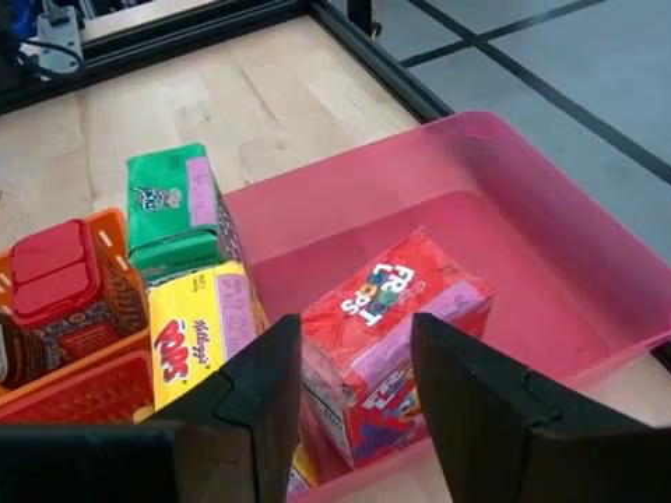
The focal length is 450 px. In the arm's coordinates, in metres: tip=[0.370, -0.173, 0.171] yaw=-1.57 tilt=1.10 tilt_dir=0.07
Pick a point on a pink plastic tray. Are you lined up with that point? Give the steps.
Pink plastic tray: at (589, 266)
Going straight down, the gripper lands at: (371, 465)
Gap right in the picture ≈ 0.140 m
Gap up in the picture ≈ 0.118 m
Picture right, in the arm's axes = (cos(yaw), sin(yaw)) = (cos(-1.57), sin(-1.57)) = (0.001, -1.000)
Picture up, in the arm's axes = (-sin(yaw), cos(yaw)) = (1.000, 0.001)
Move = gap right * picture right + gap up * picture up = 0.140 * (0.001, -1.000) + 0.118 * (1.000, 0.001) = (0.118, -0.140) m
New position = tip + move = (0.370, -0.173) + (0.118, -0.140) = (0.488, -0.313) m
Length of the move = sqrt(0.118^2 + (-0.140)^2) = 0.183 m
Lined up (within 0.02 m)? 0.183 >= 0.02, so no
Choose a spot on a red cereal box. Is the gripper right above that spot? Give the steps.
Red cereal box: at (393, 336)
Going straight down, the gripper lands at: (371, 465)
Gap right in the picture ≈ 0.011 m
Gap up in the picture ≈ 0.022 m
Picture right, in the arm's axes = (cos(yaw), sin(yaw)) = (cos(-1.57), sin(-1.57)) = (0.001, -1.000)
Picture up, in the arm's axes = (-sin(yaw), cos(yaw)) = (1.000, 0.001)
Move = gap right * picture right + gap up * picture up = 0.011 * (0.001, -1.000) + 0.022 * (1.000, 0.001) = (0.022, -0.011) m
New position = tip + move = (0.370, -0.173) + (0.022, -0.011) = (0.392, -0.184) m
Length of the move = sqrt(0.022^2 + (-0.011)^2) = 0.025 m
Lined up (within 0.02 m)? 0.025 >= 0.02, so no
